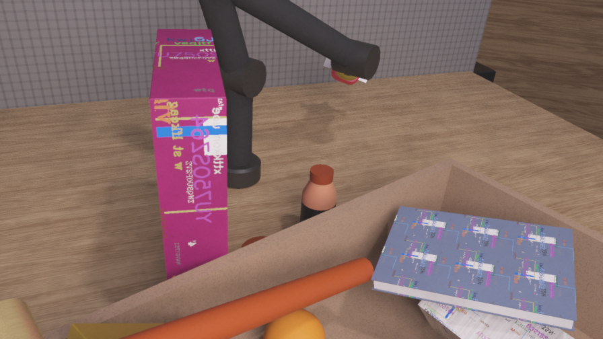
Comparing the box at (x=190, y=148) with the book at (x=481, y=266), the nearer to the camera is the box.
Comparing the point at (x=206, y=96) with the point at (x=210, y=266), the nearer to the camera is the point at (x=206, y=96).
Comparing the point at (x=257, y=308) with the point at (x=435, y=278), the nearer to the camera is the point at (x=257, y=308).
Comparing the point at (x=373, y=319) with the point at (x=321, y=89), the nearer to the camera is the point at (x=373, y=319).
